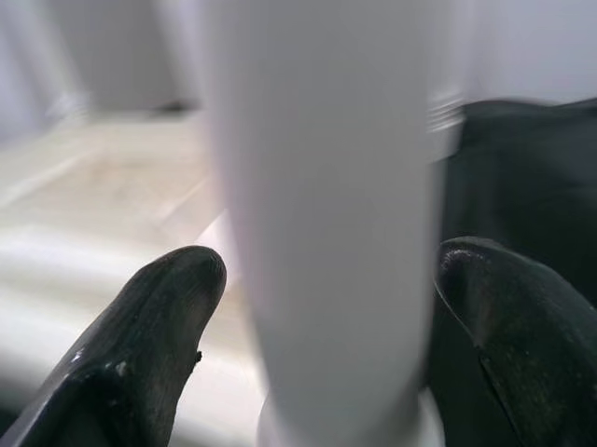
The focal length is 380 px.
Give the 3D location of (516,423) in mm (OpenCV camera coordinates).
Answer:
(37, 35, 64)

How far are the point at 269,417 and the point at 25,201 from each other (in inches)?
12.60

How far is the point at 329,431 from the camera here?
0.084 m

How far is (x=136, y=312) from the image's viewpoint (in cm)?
6.2

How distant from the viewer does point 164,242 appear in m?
0.242

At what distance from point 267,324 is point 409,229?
1.44 inches

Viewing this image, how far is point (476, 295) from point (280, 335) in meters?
0.041

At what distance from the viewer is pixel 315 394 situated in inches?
3.22

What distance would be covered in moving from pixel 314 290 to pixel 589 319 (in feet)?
0.146

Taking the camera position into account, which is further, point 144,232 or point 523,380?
point 144,232

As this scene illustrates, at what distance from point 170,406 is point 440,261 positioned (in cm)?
6.2

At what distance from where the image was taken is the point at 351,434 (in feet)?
0.275

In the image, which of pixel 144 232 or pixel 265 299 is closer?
pixel 265 299

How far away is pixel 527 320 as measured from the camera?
0.206ft

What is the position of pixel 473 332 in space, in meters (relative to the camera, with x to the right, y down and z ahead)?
(0.036, 0.024, 0.078)

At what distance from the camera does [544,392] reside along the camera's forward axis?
5.8 centimetres

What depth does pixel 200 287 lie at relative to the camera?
7.9cm

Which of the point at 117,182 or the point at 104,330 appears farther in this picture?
the point at 117,182

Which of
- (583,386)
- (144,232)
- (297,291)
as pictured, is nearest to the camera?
(583,386)

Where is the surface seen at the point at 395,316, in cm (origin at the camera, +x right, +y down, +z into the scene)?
(2.1, 2.1, 8.0)

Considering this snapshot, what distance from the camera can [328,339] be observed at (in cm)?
7.6

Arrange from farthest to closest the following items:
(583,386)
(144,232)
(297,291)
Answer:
1. (144,232)
2. (297,291)
3. (583,386)

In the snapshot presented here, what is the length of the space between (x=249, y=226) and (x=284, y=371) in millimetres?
34
